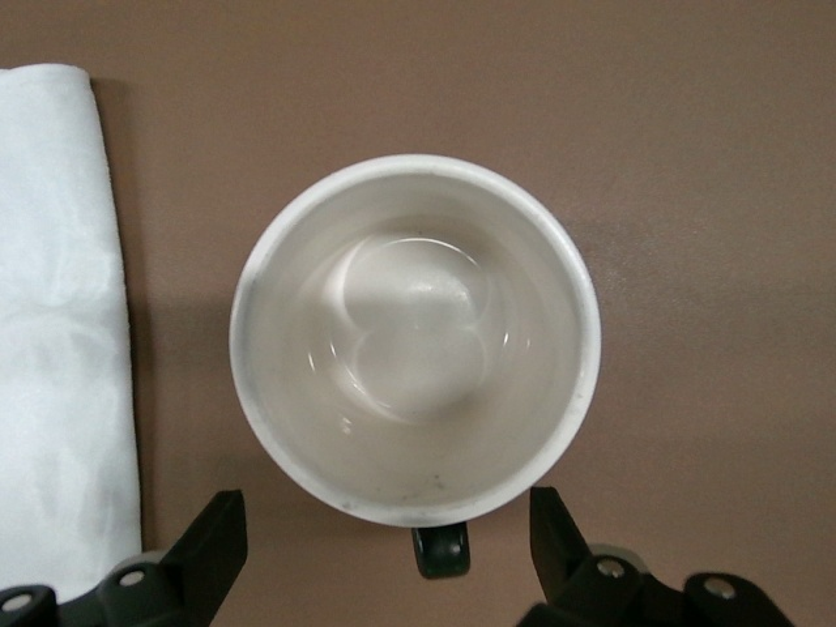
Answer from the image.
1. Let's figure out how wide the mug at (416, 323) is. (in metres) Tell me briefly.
Edge to edge, the mug at (416, 323) spans 0.093 m.
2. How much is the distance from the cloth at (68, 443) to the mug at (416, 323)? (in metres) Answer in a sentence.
The actual distance between the cloth at (68, 443) and the mug at (416, 323) is close to 0.154 m.
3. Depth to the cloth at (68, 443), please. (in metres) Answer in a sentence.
In camera coordinates, the cloth at (68, 443) has a depth of 0.210 m.
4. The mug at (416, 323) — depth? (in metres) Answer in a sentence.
Looking through the camera, the mug at (416, 323) is about 0.210 m away.
